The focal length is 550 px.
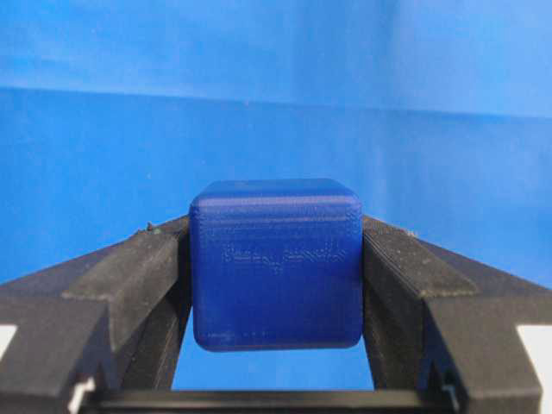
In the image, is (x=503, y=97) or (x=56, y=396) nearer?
(x=56, y=396)

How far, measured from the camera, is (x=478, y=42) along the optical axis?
362 millimetres

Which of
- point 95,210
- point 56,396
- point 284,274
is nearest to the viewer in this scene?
point 56,396

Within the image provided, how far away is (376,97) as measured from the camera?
35.8 cm

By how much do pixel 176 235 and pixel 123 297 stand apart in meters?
0.037

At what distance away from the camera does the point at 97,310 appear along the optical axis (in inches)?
3.59

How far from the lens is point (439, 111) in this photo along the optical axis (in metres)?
0.361

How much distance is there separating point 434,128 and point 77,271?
300 millimetres

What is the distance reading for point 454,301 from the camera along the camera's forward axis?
0.301ft

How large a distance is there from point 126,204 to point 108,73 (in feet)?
0.274

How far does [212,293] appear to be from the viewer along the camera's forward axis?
13.3cm

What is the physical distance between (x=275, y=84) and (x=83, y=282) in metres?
0.272

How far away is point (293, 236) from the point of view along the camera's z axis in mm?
132

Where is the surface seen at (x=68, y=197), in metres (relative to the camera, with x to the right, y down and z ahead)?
(-0.124, -0.004, 0.344)

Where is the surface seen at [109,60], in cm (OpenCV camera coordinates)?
(-9.9, -9.0, 34.6)

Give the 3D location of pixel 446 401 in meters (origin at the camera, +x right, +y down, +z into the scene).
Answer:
(0.028, 0.031, 0.085)

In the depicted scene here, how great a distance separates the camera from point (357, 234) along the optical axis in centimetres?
13.3

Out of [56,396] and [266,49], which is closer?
[56,396]

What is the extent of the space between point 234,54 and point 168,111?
5.6 cm

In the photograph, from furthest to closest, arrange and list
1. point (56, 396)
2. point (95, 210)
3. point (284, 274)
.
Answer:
point (95, 210) > point (284, 274) > point (56, 396)

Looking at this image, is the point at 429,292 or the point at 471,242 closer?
the point at 429,292

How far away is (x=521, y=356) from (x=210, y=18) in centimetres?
30.8

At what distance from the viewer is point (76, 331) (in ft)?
0.294
